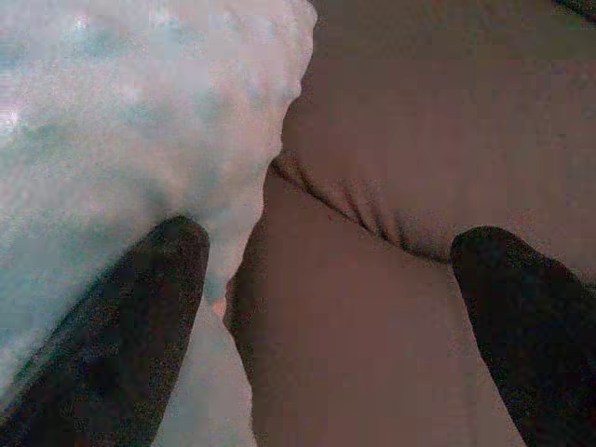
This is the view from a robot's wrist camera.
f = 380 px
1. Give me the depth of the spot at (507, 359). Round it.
8 cm
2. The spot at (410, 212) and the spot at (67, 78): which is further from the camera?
The spot at (410, 212)
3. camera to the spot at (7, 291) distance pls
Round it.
7 cm
